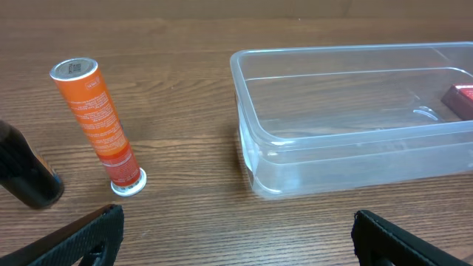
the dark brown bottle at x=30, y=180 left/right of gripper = Left
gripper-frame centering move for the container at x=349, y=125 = 15.1 cm to the right, 6.0 cm down
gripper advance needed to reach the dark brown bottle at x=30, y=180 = 9.2 cm
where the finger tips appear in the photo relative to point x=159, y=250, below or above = Above
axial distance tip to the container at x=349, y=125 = 22.6 cm
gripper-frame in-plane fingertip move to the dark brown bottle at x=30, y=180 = 17.5 cm to the left, 5.2 cm down
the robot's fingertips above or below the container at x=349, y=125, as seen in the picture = Below
